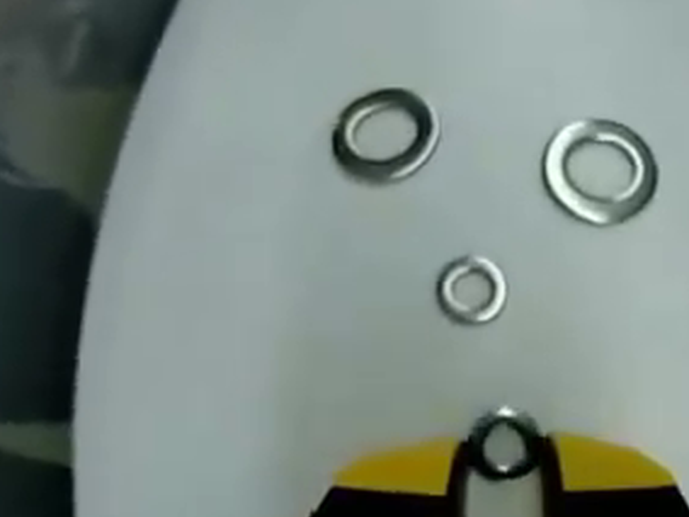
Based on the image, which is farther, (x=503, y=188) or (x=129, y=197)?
(x=129, y=197)

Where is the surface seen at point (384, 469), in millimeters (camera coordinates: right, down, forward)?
(6, 40, 91)

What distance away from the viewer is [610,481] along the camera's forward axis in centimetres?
7.9

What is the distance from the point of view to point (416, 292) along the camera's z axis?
142 mm

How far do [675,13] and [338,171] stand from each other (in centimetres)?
14.3

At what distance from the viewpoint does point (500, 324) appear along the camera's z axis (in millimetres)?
132

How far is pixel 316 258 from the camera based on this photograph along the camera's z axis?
15.5cm

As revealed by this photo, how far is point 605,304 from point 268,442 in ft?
0.332

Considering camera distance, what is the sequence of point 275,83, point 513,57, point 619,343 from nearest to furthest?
point 619,343, point 513,57, point 275,83

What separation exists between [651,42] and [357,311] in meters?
0.140

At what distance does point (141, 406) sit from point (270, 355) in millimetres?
51

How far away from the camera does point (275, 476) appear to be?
0.444 ft

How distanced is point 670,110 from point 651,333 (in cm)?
7.7

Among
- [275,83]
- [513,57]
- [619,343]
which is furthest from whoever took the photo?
[275,83]

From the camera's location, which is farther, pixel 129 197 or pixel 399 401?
pixel 129 197

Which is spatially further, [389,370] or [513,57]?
[513,57]

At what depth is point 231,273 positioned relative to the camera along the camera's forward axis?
163 millimetres

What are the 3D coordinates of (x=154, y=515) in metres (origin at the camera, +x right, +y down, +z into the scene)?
(-0.065, 0.080, 0.142)

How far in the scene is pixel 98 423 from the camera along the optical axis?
0.520 feet

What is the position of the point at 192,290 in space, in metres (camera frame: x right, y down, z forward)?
(-0.050, 0.011, 0.165)

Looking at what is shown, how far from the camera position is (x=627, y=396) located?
115mm

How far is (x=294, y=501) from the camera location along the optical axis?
0.131 m

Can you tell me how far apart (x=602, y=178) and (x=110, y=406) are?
0.578 feet
